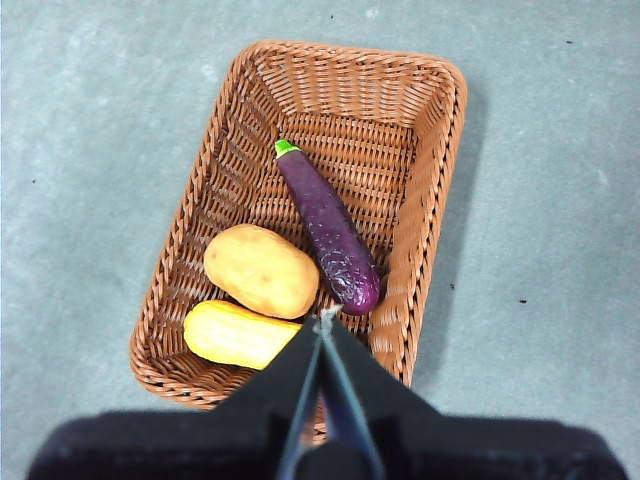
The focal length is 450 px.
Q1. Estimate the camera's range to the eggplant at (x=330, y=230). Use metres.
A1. roughly 0.33 metres

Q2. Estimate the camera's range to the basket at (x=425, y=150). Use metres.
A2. roughly 0.36 metres

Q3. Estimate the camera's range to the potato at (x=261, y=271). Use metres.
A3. roughly 0.31 metres

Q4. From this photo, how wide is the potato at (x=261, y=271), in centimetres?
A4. roughly 6 centimetres

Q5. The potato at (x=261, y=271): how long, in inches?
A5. roughly 3 inches

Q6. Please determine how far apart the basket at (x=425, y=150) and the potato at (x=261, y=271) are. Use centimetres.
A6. roughly 16 centimetres

